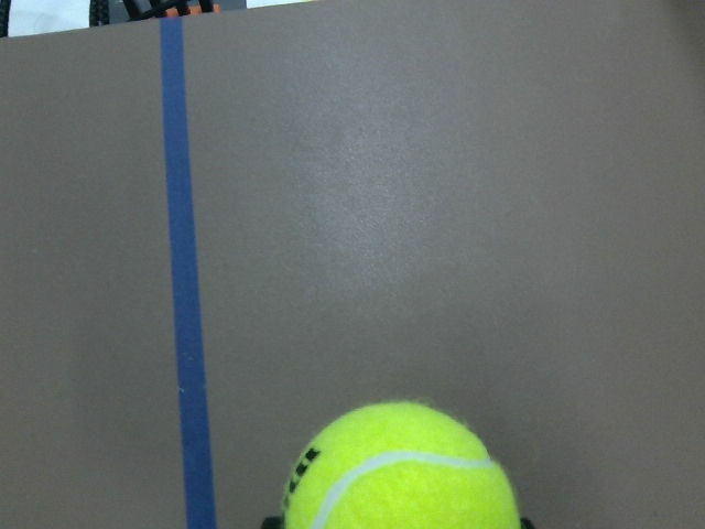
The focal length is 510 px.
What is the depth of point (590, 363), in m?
0.215
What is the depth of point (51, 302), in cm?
22.7
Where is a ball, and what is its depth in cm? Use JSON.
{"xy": [394, 465], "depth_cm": 12.8}
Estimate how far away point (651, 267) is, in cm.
22.8
